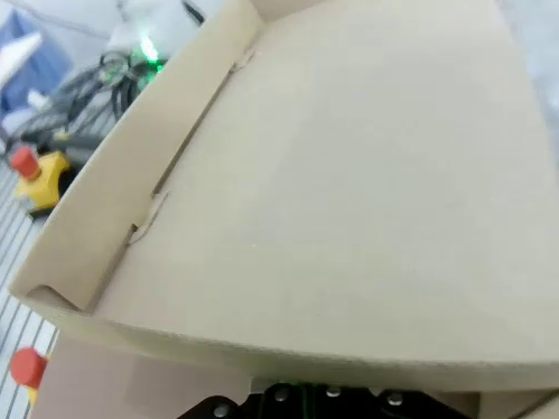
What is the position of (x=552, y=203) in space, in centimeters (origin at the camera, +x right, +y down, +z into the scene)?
(8.7, -0.2, 11.0)

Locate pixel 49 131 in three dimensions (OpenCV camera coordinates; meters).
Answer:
(-0.436, -0.151, 0.680)

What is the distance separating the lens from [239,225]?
171 millimetres

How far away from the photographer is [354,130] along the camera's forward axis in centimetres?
17.9

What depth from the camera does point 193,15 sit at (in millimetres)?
723

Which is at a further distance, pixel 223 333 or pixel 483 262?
pixel 223 333

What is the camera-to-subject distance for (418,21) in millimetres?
227

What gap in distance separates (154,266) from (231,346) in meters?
0.083

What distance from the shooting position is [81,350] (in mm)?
271

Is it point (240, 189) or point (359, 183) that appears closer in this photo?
point (359, 183)

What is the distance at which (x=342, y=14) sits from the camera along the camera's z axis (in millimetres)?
303

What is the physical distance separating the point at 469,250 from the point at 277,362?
0.067 meters

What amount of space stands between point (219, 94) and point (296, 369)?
0.713ft

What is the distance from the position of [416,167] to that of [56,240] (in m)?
0.159

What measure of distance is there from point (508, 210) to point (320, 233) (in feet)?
0.219

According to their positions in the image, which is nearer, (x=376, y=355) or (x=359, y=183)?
(x=376, y=355)

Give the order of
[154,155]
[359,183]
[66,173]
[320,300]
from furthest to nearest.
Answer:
[66,173] → [154,155] → [359,183] → [320,300]

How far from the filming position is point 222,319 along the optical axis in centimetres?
14.0

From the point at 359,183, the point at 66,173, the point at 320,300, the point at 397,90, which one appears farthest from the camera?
the point at 66,173

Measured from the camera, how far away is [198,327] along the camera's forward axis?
142 millimetres

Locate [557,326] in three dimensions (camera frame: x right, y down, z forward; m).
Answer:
(0.074, 0.030, 0.087)

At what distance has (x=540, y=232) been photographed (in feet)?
0.349

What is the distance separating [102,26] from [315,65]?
205.1 cm
